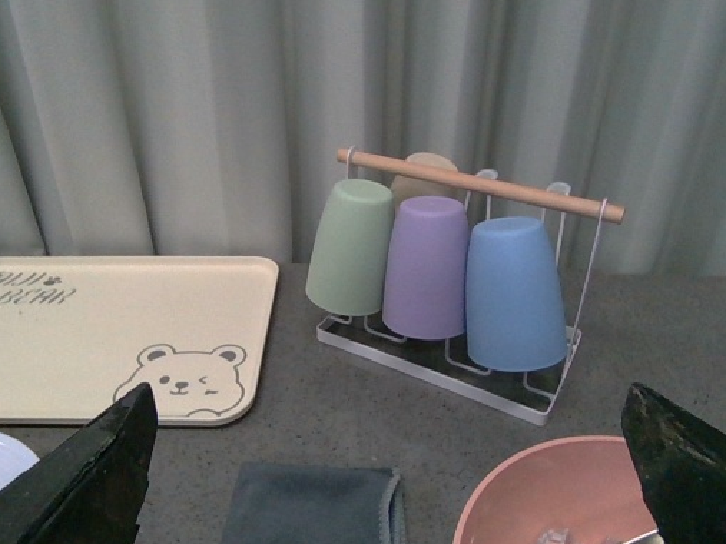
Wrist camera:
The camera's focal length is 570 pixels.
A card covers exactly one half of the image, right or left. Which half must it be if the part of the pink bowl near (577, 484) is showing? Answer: Left
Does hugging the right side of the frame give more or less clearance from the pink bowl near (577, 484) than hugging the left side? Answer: Less
